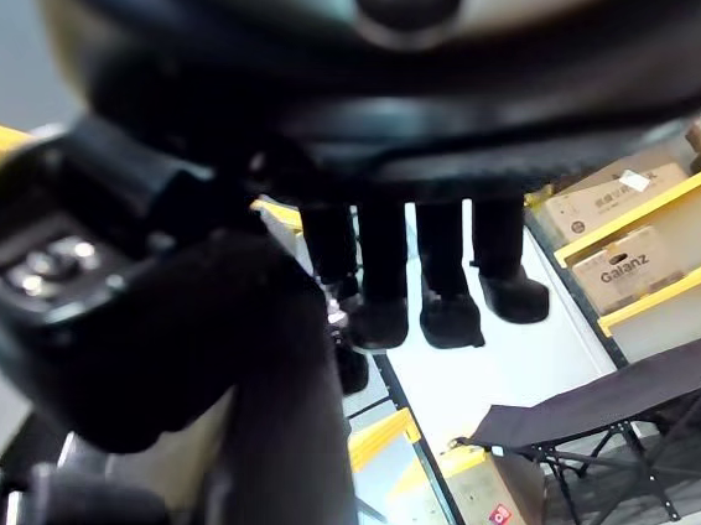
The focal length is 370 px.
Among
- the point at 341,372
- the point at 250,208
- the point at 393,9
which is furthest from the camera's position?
the point at 341,372

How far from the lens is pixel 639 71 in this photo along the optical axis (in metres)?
0.050

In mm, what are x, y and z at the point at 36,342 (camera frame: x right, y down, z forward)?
(-44, 11, 55)

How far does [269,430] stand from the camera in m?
0.056

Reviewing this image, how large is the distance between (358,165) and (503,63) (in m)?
0.024

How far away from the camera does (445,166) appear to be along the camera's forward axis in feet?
0.204

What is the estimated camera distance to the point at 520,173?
6.6 cm

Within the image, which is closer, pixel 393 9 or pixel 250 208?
pixel 393 9

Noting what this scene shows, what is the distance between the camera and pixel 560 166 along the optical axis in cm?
6.5

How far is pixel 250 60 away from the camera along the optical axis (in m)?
0.049

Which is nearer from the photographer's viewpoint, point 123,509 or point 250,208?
point 123,509

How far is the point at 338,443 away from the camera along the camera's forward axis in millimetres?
68

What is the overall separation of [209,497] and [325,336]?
1.27 inches

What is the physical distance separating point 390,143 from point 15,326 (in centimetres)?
6.1

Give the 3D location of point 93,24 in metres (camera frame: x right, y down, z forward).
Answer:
(-0.030, -0.027, 0.046)

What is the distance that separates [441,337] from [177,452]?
0.072 metres

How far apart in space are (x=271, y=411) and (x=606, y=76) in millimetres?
68

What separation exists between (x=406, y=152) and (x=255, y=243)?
30mm

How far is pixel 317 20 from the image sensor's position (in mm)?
47

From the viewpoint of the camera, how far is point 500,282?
0.352ft

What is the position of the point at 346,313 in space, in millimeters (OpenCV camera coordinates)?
(-1, 14, 100)

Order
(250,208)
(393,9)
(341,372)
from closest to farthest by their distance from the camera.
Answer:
(393,9) → (250,208) → (341,372)

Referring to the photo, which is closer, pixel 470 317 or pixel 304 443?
pixel 304 443
